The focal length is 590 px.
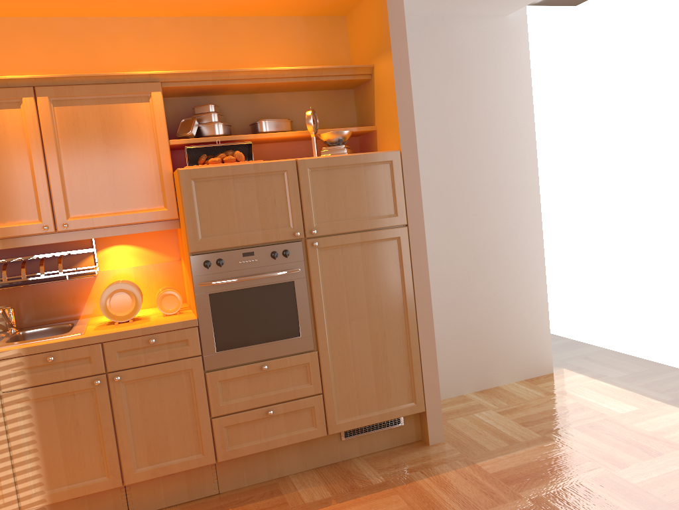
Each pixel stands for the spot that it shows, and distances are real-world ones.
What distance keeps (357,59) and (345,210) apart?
3.55 ft

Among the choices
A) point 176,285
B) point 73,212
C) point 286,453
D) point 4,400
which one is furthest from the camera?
point 176,285

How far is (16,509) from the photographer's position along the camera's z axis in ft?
8.84

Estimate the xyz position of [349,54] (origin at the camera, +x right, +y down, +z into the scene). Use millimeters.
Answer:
(65, -1269, 3733)

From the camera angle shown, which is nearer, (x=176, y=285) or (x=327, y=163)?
(x=327, y=163)

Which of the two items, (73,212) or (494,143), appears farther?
(494,143)

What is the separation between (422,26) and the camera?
3.89m

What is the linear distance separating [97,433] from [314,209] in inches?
59.9

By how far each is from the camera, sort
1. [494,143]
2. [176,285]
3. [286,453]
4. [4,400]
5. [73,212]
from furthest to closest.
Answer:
[494,143], [176,285], [286,453], [73,212], [4,400]

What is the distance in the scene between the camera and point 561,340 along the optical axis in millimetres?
5222

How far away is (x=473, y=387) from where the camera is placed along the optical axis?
4.18 m

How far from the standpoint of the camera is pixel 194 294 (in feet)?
9.60

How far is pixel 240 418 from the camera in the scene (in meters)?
3.02

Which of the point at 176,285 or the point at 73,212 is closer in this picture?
the point at 73,212

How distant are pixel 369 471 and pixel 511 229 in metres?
2.02

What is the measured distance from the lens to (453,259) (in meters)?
4.07

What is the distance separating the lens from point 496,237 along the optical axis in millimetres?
4179

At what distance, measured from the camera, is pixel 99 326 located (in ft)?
9.83

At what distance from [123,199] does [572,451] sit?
2.72 metres

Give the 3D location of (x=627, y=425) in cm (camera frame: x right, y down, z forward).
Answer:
(165, 98, 338)

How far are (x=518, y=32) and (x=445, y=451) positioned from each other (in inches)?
113

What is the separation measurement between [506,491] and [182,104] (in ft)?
8.86

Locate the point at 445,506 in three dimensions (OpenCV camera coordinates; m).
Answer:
(0.49, 1.17, 2.74)
